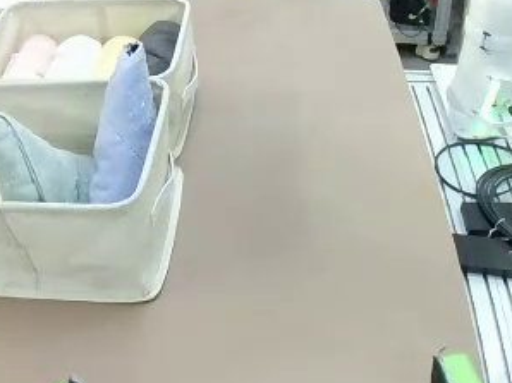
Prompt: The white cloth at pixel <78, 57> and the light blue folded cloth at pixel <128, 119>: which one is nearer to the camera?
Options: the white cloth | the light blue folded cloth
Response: the light blue folded cloth

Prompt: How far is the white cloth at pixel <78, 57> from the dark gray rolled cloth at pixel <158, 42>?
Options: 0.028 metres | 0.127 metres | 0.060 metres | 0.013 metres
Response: 0.127 metres

